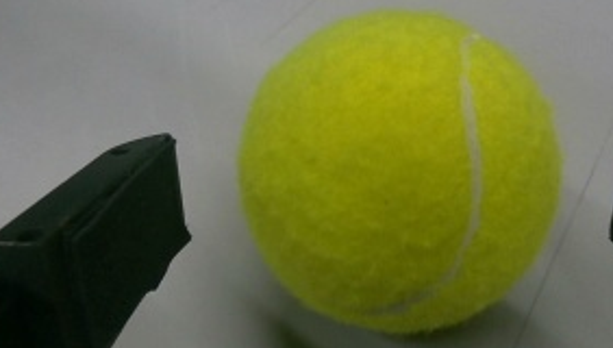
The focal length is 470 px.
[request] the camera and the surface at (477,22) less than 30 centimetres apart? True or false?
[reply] true
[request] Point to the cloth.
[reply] can't see any cloth
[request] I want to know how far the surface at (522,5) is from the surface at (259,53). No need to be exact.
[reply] 11 centimetres
